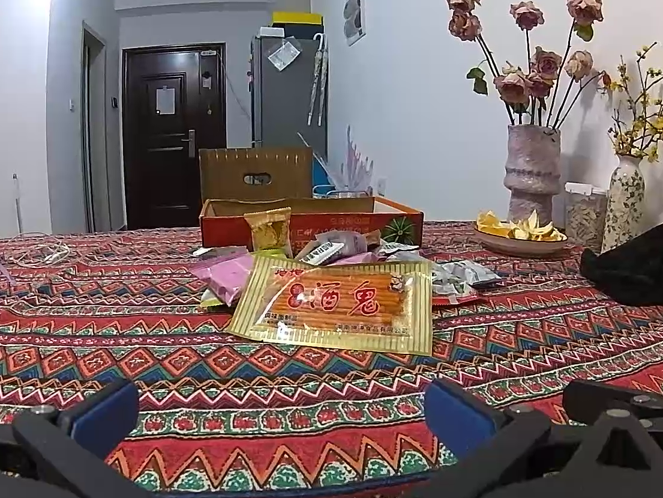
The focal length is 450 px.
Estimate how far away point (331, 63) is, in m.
2.967
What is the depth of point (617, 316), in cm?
40.2
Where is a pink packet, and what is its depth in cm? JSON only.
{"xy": [224, 274], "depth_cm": 44.6}
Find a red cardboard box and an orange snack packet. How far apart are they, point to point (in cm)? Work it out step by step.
Red cardboard box: pixel (224, 226), depth ≈ 61.0 cm
Orange snack packet: pixel (377, 307), depth ≈ 38.1 cm
Gap in the image plane ≈ 18.6 cm
Depth gap = 61.0 - 38.1 = 22.9 cm
Straight-line distance = √(gap in the image plane² + depth gap²) = √(18.6² + 22.9²) = 29.5 cm
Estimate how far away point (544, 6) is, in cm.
82.1
